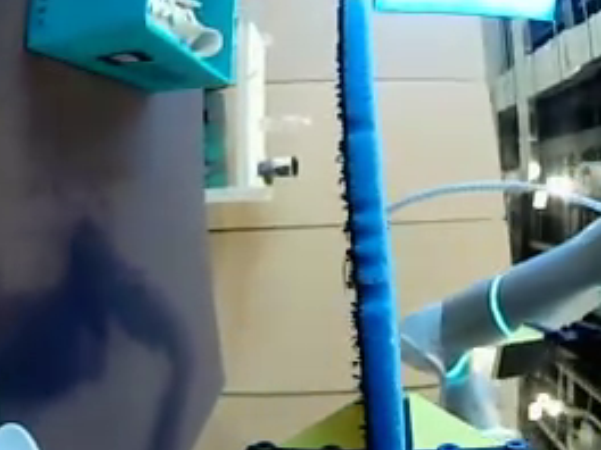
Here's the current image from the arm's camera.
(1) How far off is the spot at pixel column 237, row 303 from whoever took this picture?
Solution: Around 236.0 centimetres.
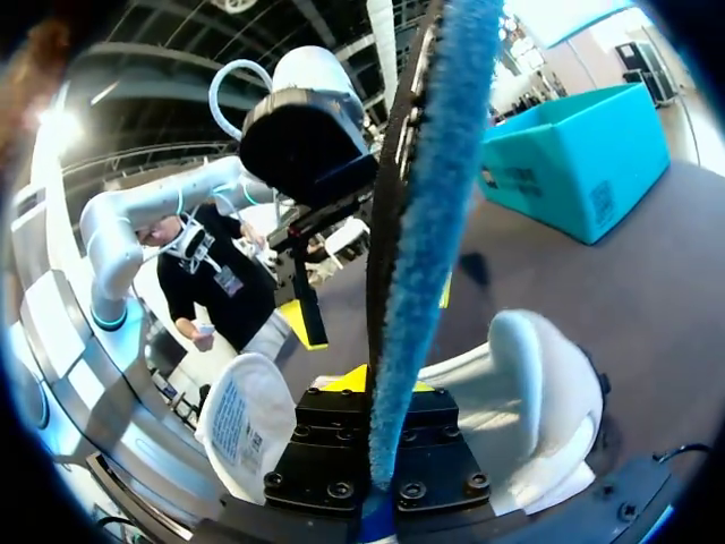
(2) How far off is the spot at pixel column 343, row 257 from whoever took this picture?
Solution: Around 248.8 centimetres.
